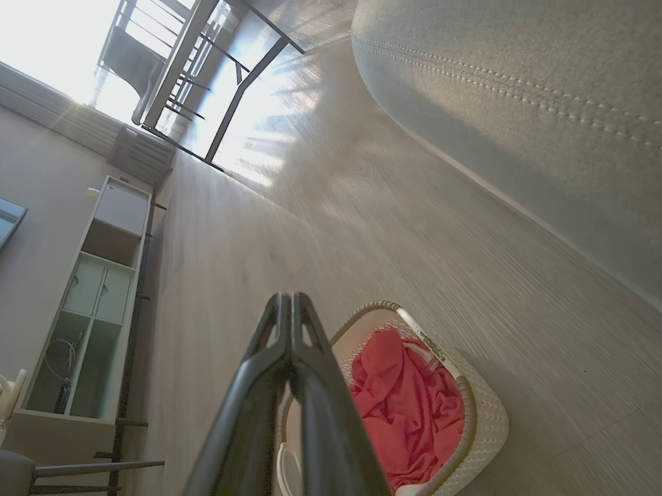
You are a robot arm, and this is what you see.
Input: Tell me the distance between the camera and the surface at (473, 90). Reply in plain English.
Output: Relative to the camera, the surface at (473, 90) sits at a depth of 240mm.
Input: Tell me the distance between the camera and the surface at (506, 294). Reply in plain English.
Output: Relative to the camera, the surface at (506, 294) sits at a depth of 507mm.
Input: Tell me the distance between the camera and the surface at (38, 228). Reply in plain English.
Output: Relative to the camera, the surface at (38, 228) sits at a depth of 2330mm.
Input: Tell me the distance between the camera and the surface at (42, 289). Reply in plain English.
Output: Relative to the camera, the surface at (42, 289) sits at a depth of 2027mm.
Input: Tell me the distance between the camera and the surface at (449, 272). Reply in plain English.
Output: Relative to the camera, the surface at (449, 272) sits at a depth of 586mm.
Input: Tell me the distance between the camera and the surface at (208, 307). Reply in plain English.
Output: Relative to the camera, the surface at (208, 307) sits at a depth of 1331mm.
